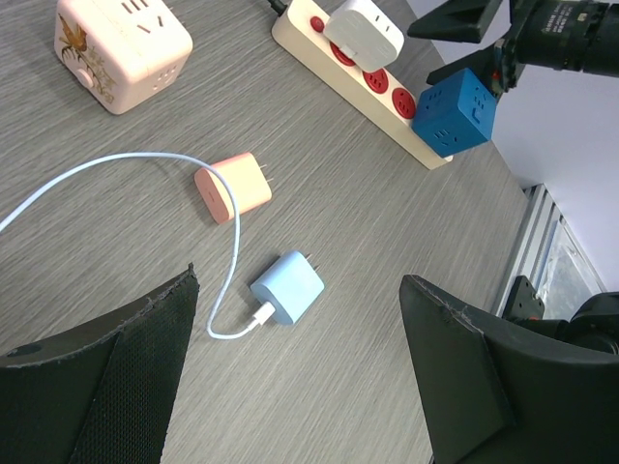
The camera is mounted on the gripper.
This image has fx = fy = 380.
Which way across the photo must the white adapter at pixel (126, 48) be dragged so that it reaches the plug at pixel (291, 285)? Answer right or left.
right

Relative to where the white adapter is in the frame, is the plug up or down?
down

At a 3 centimeters opening, is the plug narrow enough for the gripper fingers? Reply YES or NO.
NO

